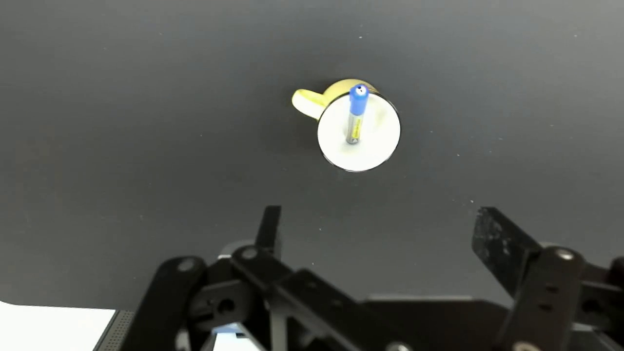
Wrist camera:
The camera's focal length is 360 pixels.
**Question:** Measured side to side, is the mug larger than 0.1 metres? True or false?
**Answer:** False

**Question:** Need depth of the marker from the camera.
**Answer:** 0.389 metres

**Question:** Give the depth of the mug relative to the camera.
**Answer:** 0.403 metres

